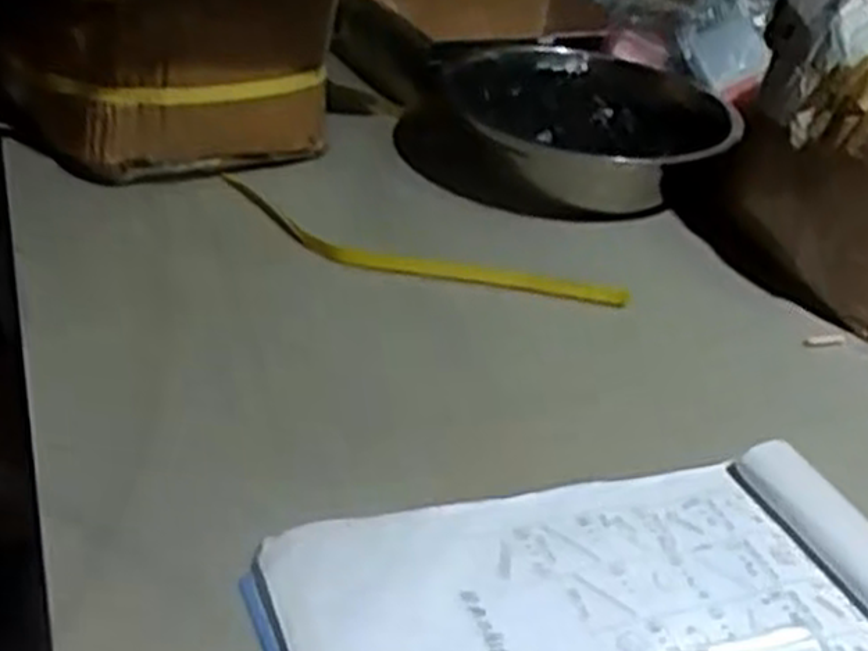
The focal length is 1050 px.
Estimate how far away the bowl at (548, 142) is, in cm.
90.6
